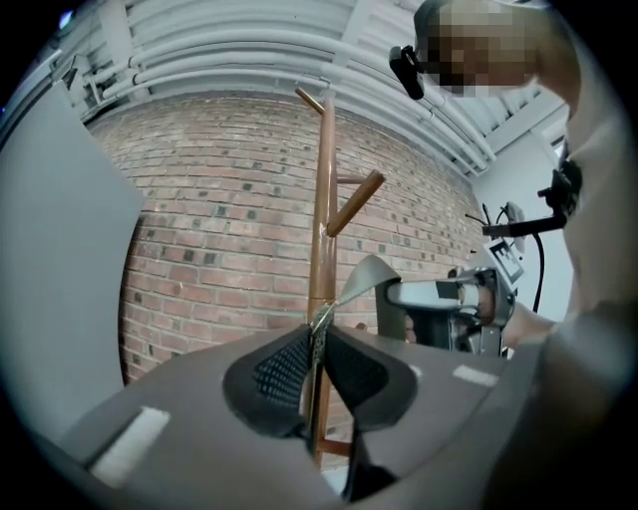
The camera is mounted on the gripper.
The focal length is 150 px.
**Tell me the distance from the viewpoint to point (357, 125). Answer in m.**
0.843 metres.

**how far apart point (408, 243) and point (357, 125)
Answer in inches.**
35.0 inches.

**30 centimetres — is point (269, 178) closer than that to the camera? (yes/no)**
No.

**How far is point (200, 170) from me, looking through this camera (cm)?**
48.1 centimetres.

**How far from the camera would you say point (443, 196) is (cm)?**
92.2 centimetres.

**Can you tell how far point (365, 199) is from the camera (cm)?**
15.2 centimetres.

